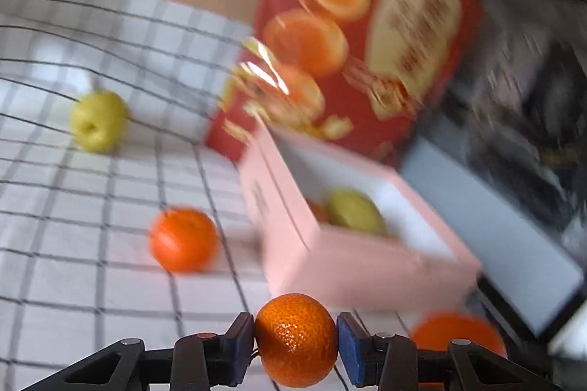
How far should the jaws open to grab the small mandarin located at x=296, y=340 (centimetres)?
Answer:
3.1 cm
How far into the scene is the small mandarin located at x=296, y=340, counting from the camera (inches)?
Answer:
4.8 in
